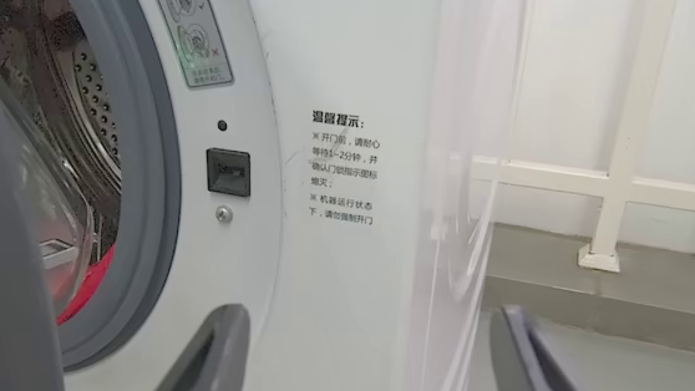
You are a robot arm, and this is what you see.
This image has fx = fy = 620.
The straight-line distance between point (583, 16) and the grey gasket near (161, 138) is 1092 mm.
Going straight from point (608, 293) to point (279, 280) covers 966 mm.
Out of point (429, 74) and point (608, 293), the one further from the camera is point (608, 293).
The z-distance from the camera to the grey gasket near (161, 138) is 309 mm.
